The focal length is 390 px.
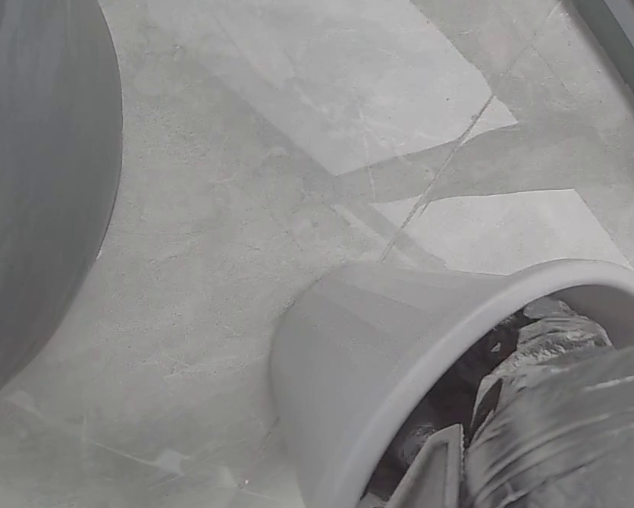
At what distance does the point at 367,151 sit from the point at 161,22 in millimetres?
209

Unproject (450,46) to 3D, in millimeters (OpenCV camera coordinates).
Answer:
(127, -218, 360)

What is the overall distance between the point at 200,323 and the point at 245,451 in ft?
0.40

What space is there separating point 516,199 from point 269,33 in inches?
12.20

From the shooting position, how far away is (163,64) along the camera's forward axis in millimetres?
306

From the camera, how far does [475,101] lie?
0.37m

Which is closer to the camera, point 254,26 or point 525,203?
point 254,26

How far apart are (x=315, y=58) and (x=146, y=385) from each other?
305mm

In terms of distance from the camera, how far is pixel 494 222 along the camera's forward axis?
1.294 ft

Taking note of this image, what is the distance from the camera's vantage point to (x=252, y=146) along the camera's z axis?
0.33 meters

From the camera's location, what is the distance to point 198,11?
303 millimetres

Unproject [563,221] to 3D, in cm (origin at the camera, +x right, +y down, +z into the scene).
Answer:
(30.6, -4.0, 42.3)

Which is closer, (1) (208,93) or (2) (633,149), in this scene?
(1) (208,93)

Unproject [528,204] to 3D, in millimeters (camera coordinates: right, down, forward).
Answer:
(242, -57, 405)

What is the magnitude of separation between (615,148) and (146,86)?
58.2 cm

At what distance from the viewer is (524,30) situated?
381mm

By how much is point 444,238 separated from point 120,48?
33.8 centimetres

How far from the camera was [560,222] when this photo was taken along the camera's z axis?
1.383 feet

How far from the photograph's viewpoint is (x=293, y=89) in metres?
0.33

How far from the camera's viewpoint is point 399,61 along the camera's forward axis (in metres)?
0.35
